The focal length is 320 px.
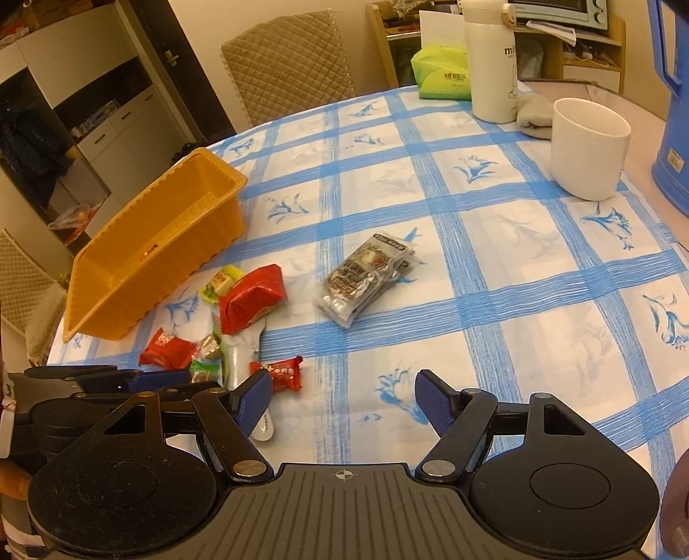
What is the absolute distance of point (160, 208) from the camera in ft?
1.367

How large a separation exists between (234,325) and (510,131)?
0.401 meters

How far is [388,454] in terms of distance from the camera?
0.182 meters

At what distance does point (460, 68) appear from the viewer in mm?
382

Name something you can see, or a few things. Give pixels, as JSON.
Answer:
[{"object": "clear packet", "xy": [366, 271]}, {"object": "small red candy", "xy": [277, 374]}]

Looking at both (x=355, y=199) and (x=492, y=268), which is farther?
(x=355, y=199)

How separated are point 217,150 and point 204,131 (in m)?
2.899

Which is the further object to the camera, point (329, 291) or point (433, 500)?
point (329, 291)

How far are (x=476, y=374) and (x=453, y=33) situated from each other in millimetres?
493

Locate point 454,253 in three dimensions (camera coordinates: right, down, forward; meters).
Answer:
(0.092, -0.037, 0.255)

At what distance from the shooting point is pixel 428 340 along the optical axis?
219mm

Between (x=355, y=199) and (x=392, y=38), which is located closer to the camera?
(x=355, y=199)

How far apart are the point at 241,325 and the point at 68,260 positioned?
2340mm

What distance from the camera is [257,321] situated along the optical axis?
26.5cm

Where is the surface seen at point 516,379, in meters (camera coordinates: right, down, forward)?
(0.112, 0.053, 0.183)

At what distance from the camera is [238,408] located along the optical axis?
0.094 metres

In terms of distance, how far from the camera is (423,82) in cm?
42.3

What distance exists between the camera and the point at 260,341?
10.19 inches
